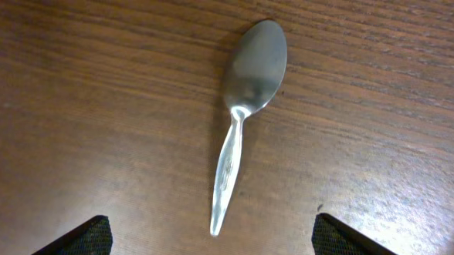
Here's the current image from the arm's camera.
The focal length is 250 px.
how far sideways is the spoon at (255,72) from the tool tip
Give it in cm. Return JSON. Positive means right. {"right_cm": 2.0}
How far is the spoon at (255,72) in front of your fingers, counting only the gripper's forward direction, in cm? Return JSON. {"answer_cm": 4.8}
